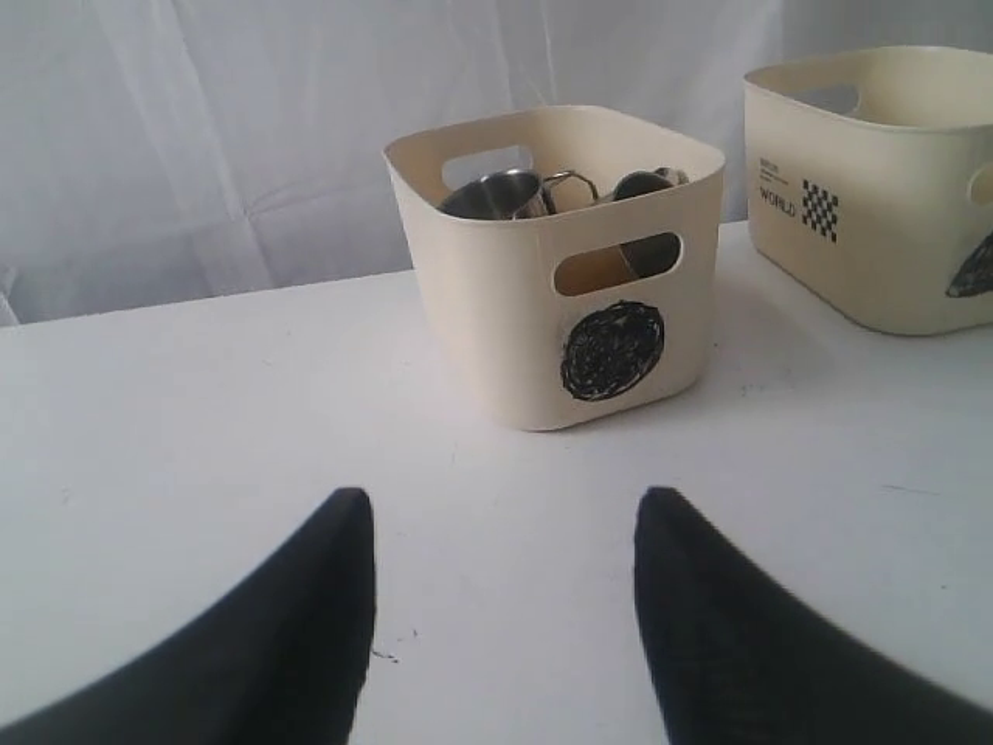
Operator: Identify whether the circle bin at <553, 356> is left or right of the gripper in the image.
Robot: Pretty sure it's right.
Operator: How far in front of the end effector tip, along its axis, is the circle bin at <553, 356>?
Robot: Around 30.5 cm forward.
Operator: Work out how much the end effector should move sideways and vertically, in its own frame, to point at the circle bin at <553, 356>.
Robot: Move 3.2 cm right and 9.1 cm down.
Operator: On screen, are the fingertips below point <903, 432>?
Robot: Yes.
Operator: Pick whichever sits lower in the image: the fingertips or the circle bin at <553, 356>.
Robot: The fingertips are lower in the image.
